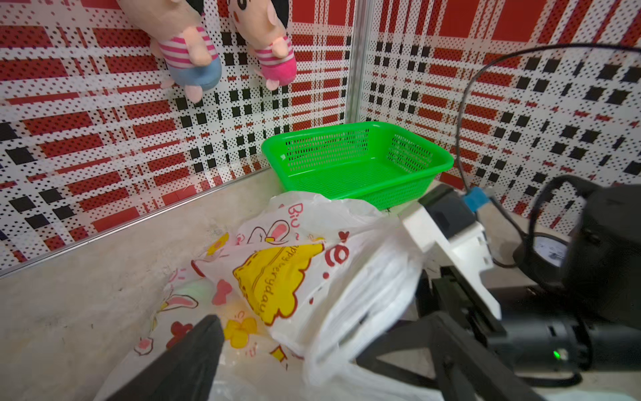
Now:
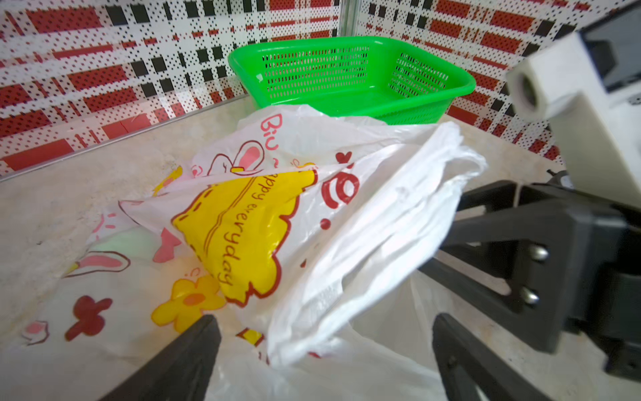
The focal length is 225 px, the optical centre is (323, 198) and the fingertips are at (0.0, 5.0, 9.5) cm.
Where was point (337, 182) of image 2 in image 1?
[335, 250]
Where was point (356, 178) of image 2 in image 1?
[347, 248]
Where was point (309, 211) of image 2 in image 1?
[316, 267]
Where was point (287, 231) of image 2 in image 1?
[303, 279]
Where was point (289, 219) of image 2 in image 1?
[304, 271]
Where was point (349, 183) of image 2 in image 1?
[342, 251]
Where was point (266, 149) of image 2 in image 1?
[291, 226]
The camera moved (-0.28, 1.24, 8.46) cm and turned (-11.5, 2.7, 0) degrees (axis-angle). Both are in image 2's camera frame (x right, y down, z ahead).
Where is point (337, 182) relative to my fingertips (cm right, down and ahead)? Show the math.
Same point in image 1: (335, 250)
Lens distortion: small, but non-square pixels can throw off triangulation
Depth by eye ≈ 11.9 cm
Right of the camera = (x − centre x) × depth ÷ focal length = (337 − 323) × 11.9 ÷ 225 = 0.7 cm
Down from the camera = (y − centre y) × depth ÷ focal length = (182 − 198) × 11.9 ÷ 225 = -0.8 cm
From the fingertips = (right, down, depth) − fingertips = (0.7, -0.8, 11.9) − (0.0, 5.0, 9.5) = (0.7, -5.8, 2.4) cm
If I closed now, would that point be between the fingertips? no
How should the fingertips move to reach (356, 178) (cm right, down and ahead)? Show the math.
Same point in image 1: (347, 248)
Lens distortion: small, but non-square pixels can throw off triangulation
Depth by eye ≈ 11.9 cm
Right of the camera = (x − centre x) × depth ÷ focal length = (356 − 323) × 11.9 ÷ 225 = 1.7 cm
Down from the camera = (y − centre y) × depth ÷ focal length = (178 − 198) × 11.9 ÷ 225 = -1.1 cm
From the fingertips = (right, down, depth) − fingertips = (1.7, -1.1, 11.9) − (0.0, 5.0, 9.5) = (1.7, -6.1, 2.4) cm
If I closed now, would that point be between the fingertips? no
